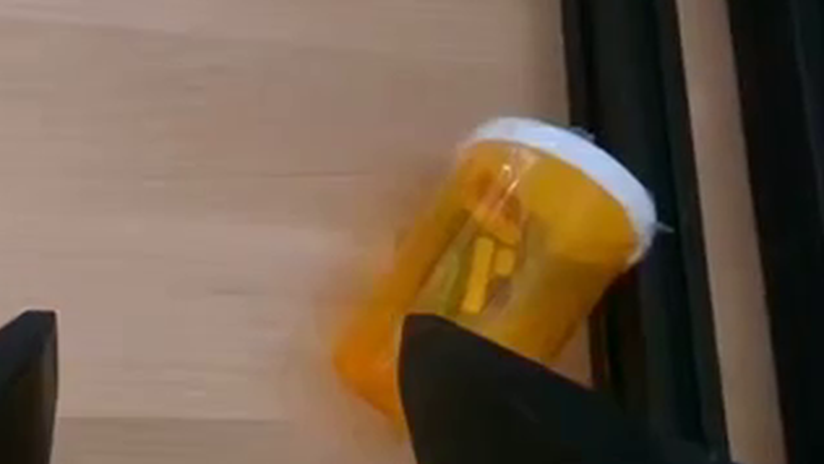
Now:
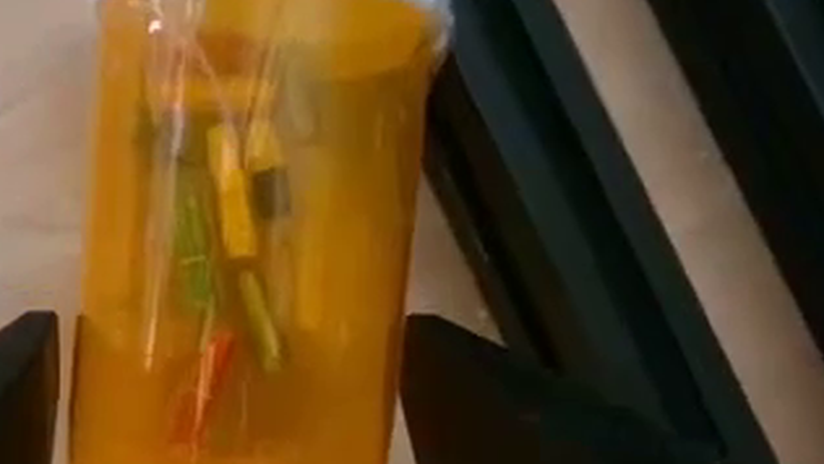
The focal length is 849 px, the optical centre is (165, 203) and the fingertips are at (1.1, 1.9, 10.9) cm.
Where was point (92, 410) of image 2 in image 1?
[366, 343]
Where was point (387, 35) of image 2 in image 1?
[606, 242]
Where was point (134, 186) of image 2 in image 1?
[435, 249]
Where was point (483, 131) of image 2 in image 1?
[636, 307]
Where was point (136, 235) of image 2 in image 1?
[425, 274]
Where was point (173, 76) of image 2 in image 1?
[493, 203]
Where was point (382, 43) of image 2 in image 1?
[600, 245]
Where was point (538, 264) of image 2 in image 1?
[638, 380]
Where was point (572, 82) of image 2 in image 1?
[700, 302]
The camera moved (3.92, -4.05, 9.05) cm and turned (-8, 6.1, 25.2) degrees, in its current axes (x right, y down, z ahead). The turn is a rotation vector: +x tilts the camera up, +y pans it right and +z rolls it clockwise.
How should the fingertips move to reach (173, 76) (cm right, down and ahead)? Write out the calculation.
Match in image 1: (493, 203)
Lens distortion: small
Without the rotation = (493, 203) rotated by (8, -6.1, -25.2) degrees = (345, -30)
Disparity in x = 345 − 173 = 172 px
Pixels from centre = 345 − 165 = 180 px
Depth = (focal length × move right − pixels from centre × move ahead) ÷ disparity = (849 × 3.92 − 180 × 9.05) ÷ 172 = (3328.08 − 1629) ÷ 172 = 1699.08 ÷ 172 = 9.9 cm
Right of the camera = (x − centre x) × depth ÷ focal length = (173 − 165) × 9.9 ÷ 849 = 0.1 cm
Down from the camera = (y − centre y) × depth ÷ focal length = (76 − 203) × 9.9 ÷ 849 = -1.5 cm
From the fingertips = (right, down, depth) − fingertips = (0.1, -1.5, 9.9) − (1.1, 1.9, 10.9) = (-1.0, -3.4, -1.0) cm
Between the fingers? no
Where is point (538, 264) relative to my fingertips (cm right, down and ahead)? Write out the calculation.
Match in image 1: (638, 380)
Lens distortion: small
Without the rotation = (638, 380) rotated by (8, -6.1, -25.2) degrees = (530, 71)
Disparity in y = 71 − 264 = -193 px
Pixels from centre = 71 − 203 = -132 px
Depth = (focal length × move down − pixels from centre × move ahead) ÷ disparity = (849 × (-4.05) − (-132) × 9.05) ÷ (-193) = (-3438.45 − (-1194.6)) ÷ (-193) = -2243.85 ÷ (-193) = 11.6 cm
Right of the camera = (x − centre x) × depth ÷ focal length = (538 − 165) × 11.6 ÷ 849 = 5.1 cm
Down from the camera = (y − centre y) × depth ÷ focal length = (264 − 203) × 11.6 ÷ 849 = 0.8 cm
From the fingertips = (right, down, depth) − fingertips = (5.1, 0.8, 11.6) − (1.1, 1.9, 10.9) = (4.0, -1.1, 0.7) cm
Between the fingers? maybe
